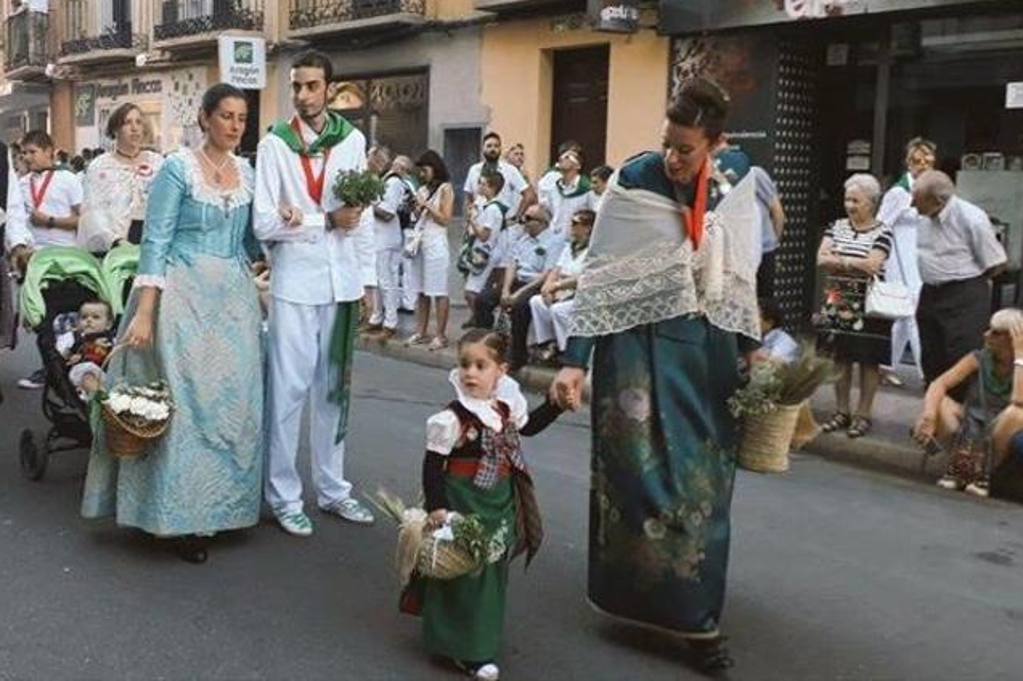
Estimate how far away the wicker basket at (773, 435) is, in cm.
383.2
